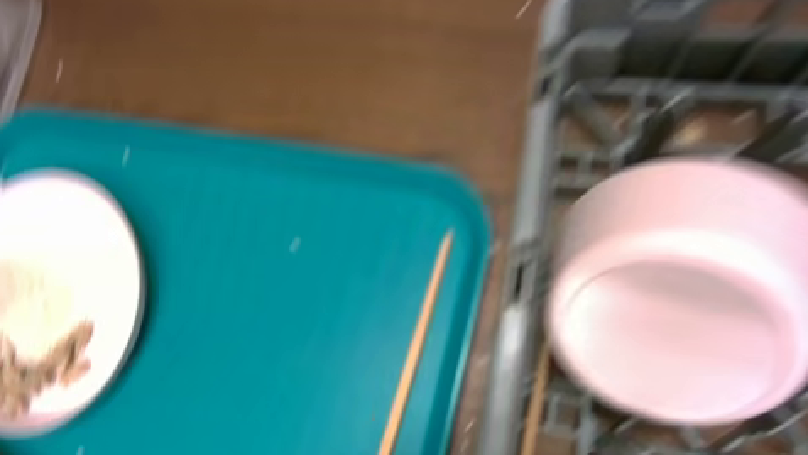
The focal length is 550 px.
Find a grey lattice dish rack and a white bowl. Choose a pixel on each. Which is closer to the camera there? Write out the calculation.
Grey lattice dish rack: at (756, 73), depth ≈ 29.7 cm
White bowl: at (46, 224), depth ≈ 42.0 cm
Compare the depths: 29.7 < 42.0
Closer to the camera: grey lattice dish rack
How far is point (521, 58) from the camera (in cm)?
35.8
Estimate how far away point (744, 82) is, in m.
0.305
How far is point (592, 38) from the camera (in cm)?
28.5
